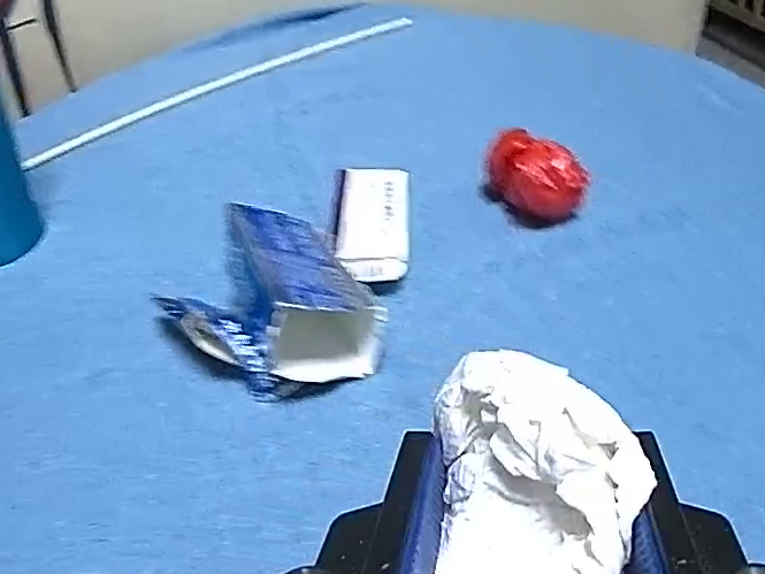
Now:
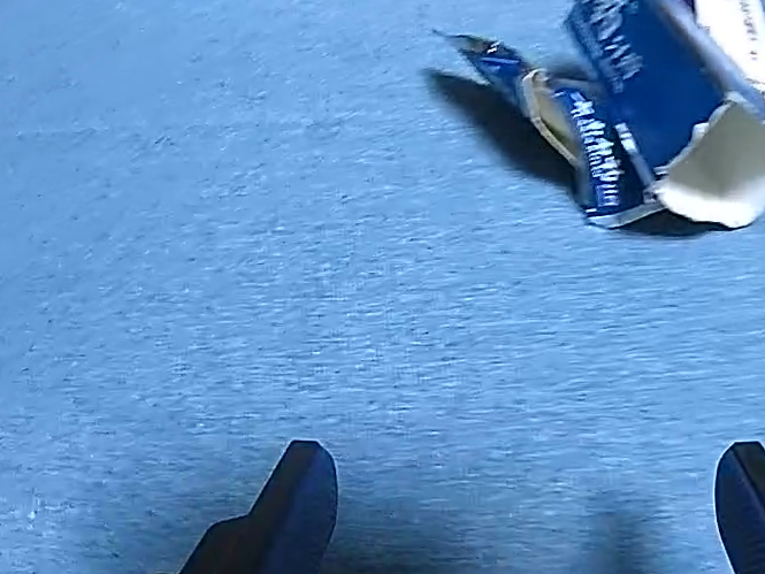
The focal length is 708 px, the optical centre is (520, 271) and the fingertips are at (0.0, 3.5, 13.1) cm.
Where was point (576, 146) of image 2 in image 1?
[232, 355]
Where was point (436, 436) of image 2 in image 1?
[171, 553]
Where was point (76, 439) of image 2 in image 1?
out of view
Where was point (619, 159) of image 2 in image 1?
[261, 356]
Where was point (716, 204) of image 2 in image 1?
[337, 366]
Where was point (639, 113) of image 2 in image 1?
[264, 323]
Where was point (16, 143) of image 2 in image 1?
out of view
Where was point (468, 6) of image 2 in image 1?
[192, 255]
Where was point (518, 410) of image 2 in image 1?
[216, 529]
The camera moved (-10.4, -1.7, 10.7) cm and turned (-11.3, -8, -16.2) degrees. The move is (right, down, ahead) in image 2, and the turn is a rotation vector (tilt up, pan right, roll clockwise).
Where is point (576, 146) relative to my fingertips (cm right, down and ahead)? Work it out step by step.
In image 1: (232, 355)
Lens distortion: too large to triangulate
Estimated depth ~ 21.4 cm
Right of the camera = (x - centre x) * depth / focal length = (576 - 520) * 21.4 / 708 = 1.7 cm
Down from the camera = (y - centre y) * depth / focal length = (146 - 271) * 21.4 / 708 = -3.8 cm
Offset = (right, down, depth) - fingertips = (1.7, -3.8, 21.4) - (0.0, 3.5, 13.1) = (1.7, -7.3, 8.3) cm
Would the fingertips close on that exact spot? no
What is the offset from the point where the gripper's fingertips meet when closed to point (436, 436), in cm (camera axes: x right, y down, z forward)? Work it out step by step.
In image 1: (171, 553)
Lens distortion: too large to triangulate
Estimated depth ~ 17.2 cm
Right of the camera = (x - centre x) * depth / focal length = (436 - 520) * 17.2 / 708 = -2.0 cm
Down from the camera = (y - centre y) * depth / focal length = (436 - 271) * 17.2 / 708 = 4.0 cm
Offset = (right, down, depth) - fingertips = (-2.0, 4.0, 17.2) - (0.0, 3.5, 13.1) = (-2.0, 0.5, 4.1) cm
Would the fingertips close on that exact spot? no
